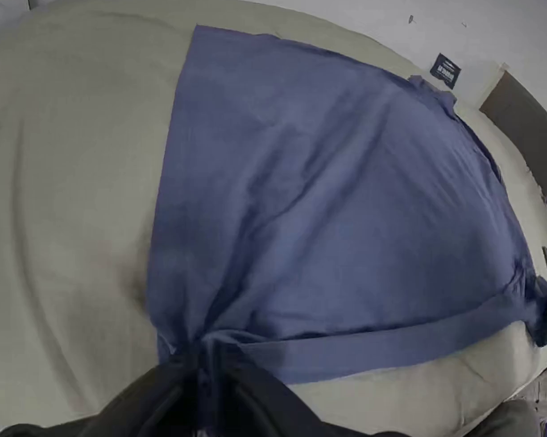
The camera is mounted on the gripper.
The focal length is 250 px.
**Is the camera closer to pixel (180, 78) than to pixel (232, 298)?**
No.

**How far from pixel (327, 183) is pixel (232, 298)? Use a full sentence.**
The distance from pixel (232, 298) to pixel (327, 183) is 11.9 cm.

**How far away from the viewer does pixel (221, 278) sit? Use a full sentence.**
The distance from the camera to pixel (221, 278) is 13.4 cm.

